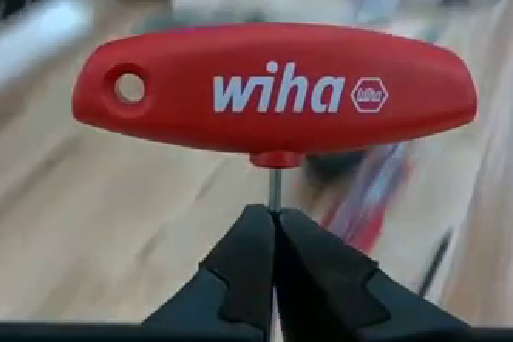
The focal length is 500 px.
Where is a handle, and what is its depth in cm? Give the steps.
Location: (275, 92)
Edges: (73, 95), (475, 95)
Size in the image = 475 - 73 = 402 px
Real size ~ 7.6 cm
Distance = focal length * real size / size in the image = 500 * 7.6 / 402 = 9.5 cm
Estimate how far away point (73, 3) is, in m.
0.446
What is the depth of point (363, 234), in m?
0.251
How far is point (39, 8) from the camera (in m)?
0.441
